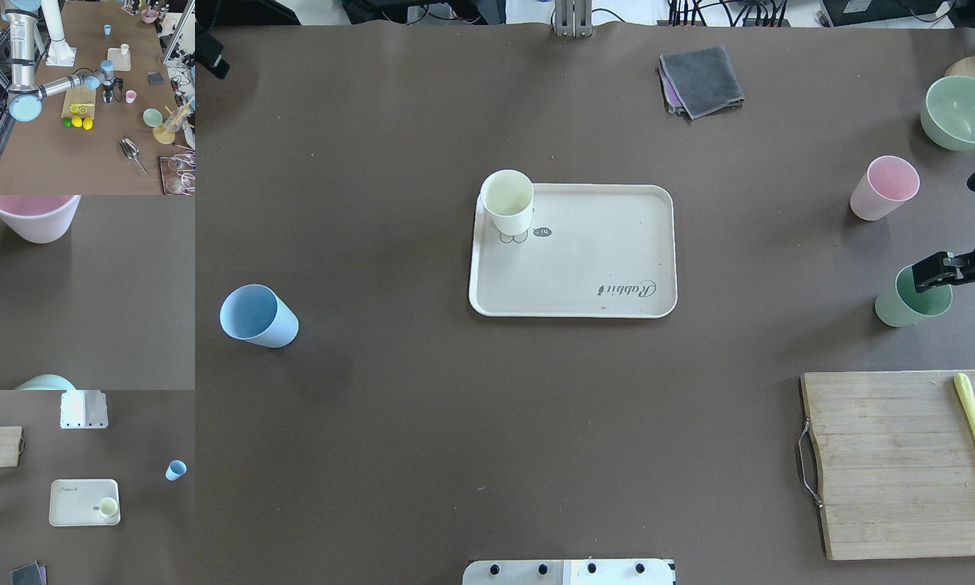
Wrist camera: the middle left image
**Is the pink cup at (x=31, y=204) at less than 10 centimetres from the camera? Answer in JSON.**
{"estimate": false}

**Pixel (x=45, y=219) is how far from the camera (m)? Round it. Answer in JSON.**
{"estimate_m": 0.15}

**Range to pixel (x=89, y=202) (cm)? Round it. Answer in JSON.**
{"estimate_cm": 24}

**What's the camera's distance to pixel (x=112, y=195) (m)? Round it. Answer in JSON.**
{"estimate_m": 0.24}

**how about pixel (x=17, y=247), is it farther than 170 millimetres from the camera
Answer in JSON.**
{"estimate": true}

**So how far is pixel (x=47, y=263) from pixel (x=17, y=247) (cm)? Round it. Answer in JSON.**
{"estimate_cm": 3}

